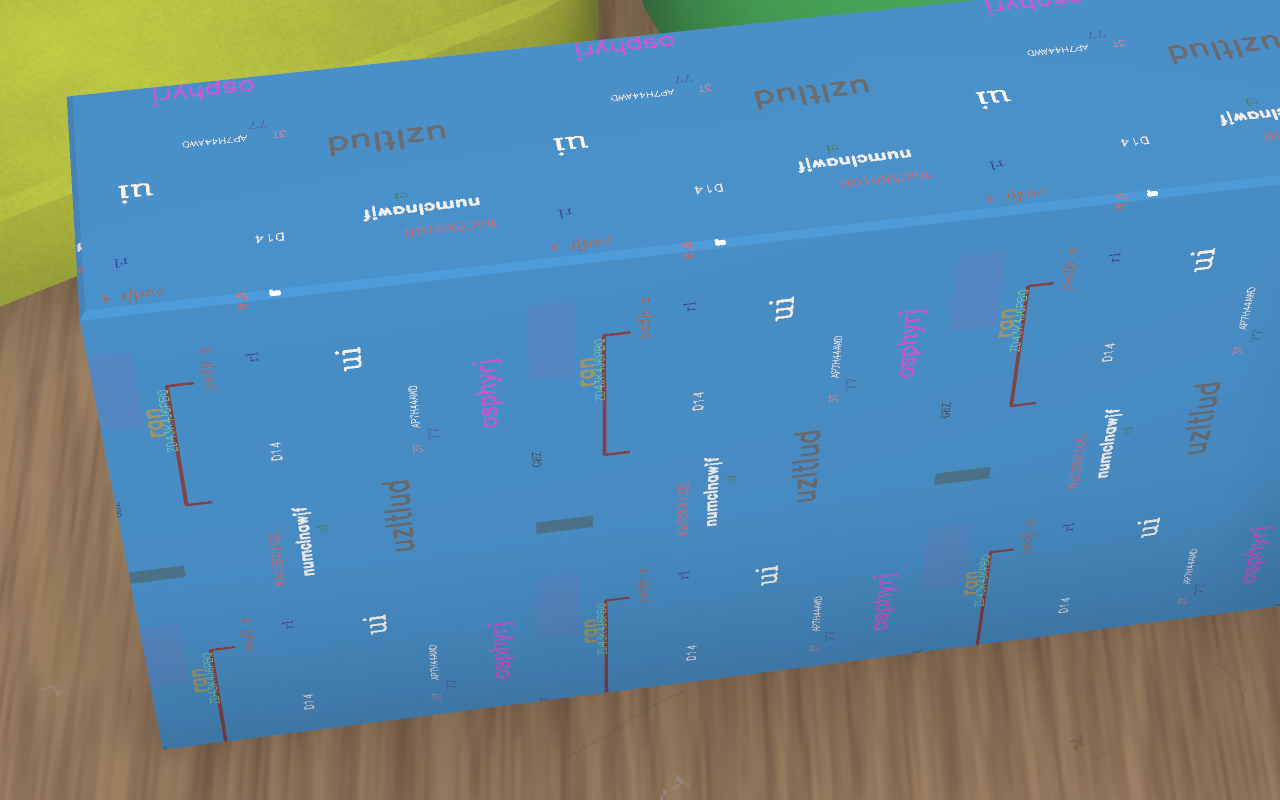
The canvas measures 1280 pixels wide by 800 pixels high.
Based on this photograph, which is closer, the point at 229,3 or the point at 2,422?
the point at 2,422

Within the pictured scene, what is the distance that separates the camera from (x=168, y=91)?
0.402m

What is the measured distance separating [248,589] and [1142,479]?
123 mm

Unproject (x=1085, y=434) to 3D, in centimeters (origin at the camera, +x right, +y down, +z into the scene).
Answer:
(6.0, 0.5, 42.4)

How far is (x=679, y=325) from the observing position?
1.294 feet

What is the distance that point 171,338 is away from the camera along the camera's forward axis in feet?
1.252

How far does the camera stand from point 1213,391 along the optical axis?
0.422 meters

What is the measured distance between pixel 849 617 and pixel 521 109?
9.4cm

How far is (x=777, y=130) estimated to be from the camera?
39.8cm

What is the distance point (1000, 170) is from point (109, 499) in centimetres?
15.7

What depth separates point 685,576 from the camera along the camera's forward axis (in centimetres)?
43.4

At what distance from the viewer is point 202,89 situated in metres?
0.402

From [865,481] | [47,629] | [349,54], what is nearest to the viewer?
[865,481]

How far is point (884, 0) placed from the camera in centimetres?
50.2

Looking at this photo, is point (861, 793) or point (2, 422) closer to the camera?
point (861, 793)

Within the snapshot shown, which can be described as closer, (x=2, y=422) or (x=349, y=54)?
(x=2, y=422)

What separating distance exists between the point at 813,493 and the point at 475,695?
6.0 centimetres

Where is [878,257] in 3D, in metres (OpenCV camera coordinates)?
(0.030, -0.018, 0.391)

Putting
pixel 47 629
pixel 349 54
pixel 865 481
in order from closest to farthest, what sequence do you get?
pixel 865 481 → pixel 47 629 → pixel 349 54

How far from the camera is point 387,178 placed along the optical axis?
0.392 metres

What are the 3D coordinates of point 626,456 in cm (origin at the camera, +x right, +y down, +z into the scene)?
(-0.2, 0.7, 41.2)

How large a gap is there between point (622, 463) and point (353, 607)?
0.044 metres

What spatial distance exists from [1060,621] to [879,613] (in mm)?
28
